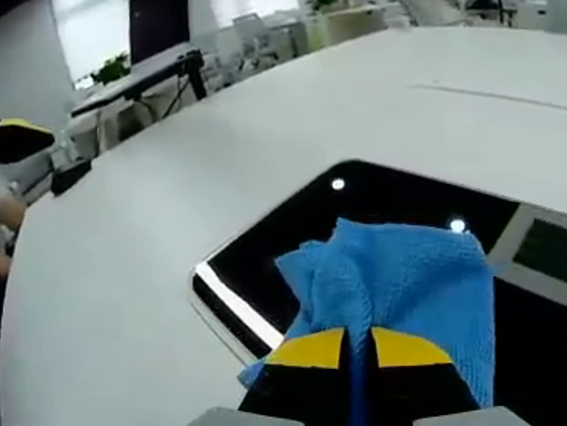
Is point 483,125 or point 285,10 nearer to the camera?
point 483,125

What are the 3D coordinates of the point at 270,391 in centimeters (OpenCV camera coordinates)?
(-0.5, 4.6, 7.5)

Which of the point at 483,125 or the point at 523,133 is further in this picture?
the point at 483,125

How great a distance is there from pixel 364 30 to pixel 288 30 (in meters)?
0.97

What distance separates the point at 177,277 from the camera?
8.35 inches

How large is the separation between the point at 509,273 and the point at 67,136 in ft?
9.04

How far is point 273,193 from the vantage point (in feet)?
0.85

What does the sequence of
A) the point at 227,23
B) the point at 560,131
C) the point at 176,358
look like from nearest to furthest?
the point at 176,358 → the point at 560,131 → the point at 227,23

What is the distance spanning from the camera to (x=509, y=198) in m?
0.16

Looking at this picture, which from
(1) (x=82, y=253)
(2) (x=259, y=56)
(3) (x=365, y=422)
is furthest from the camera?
(2) (x=259, y=56)

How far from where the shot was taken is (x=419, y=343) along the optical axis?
9.2 cm

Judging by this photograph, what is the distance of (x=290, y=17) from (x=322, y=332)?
15.308ft

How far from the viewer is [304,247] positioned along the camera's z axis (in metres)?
0.14

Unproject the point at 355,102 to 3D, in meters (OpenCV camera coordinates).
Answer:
(0.088, -0.139, 0.384)

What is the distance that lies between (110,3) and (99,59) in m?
0.74

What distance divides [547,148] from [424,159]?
0.351 feet

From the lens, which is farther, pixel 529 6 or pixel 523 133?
pixel 529 6

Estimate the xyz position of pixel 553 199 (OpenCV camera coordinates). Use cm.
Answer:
(16.6, -0.5, 14.9)

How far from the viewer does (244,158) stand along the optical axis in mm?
338

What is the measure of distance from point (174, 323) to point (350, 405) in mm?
122

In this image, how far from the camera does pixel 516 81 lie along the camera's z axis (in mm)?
314

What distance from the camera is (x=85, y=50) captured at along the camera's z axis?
3.13m

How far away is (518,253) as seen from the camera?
0.426 feet
